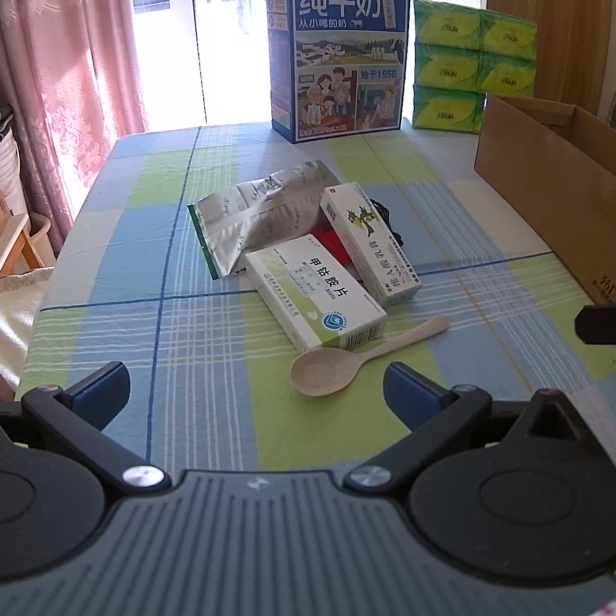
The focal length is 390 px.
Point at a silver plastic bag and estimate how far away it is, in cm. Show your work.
Position in the image: (240, 219)
Opposite edges: (258, 179), (280, 242)
Apparent size = √((280 - 258)² + (242 - 179)²) = 67 px
Physical size ≈ 6.6 cm
Depth = focal length × physical size / apparent size = 390 × 6.6 / 67 = 38.4 cm
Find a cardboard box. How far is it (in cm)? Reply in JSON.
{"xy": [556, 186], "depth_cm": 34.4}
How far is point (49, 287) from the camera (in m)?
0.368
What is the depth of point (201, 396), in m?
0.271
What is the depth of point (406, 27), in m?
0.528
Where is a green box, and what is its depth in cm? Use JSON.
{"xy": [440, 66], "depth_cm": 57.9}
